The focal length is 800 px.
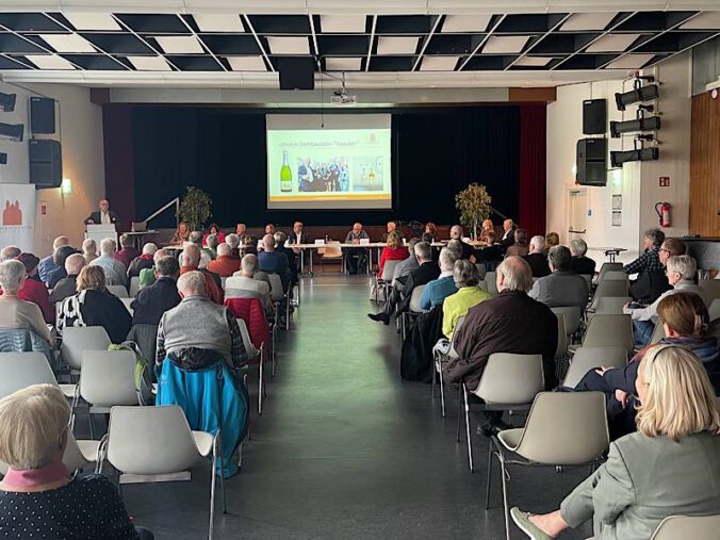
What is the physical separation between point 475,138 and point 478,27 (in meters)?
9.21

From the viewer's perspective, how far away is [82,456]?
370 cm

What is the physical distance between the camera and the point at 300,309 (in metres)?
12.3

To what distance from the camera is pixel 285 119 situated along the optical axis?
63.6ft

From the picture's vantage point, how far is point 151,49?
12141 mm

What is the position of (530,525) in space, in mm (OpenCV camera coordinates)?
(638, 955, 2992)

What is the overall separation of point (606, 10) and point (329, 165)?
10.6 metres

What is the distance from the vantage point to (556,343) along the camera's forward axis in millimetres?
5098

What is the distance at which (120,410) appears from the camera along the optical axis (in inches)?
142

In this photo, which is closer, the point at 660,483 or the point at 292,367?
the point at 660,483

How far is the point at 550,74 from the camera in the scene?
47.2ft

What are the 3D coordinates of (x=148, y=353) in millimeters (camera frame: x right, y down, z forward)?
(-1493, 587, 5660)

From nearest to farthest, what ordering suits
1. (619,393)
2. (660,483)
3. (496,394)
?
(660,483) < (619,393) < (496,394)

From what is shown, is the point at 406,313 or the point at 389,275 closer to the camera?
the point at 406,313

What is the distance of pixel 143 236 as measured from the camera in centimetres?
1848

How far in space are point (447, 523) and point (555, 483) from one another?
917mm

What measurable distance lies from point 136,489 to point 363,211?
16.0 meters

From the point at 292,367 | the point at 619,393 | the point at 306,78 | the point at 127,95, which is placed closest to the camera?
the point at 619,393

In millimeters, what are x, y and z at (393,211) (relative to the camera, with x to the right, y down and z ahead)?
(855, -1493, 20422)

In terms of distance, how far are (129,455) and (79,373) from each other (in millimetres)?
2450

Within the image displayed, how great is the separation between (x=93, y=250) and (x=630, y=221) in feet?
31.9

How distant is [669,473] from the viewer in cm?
244

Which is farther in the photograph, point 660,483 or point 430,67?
point 430,67
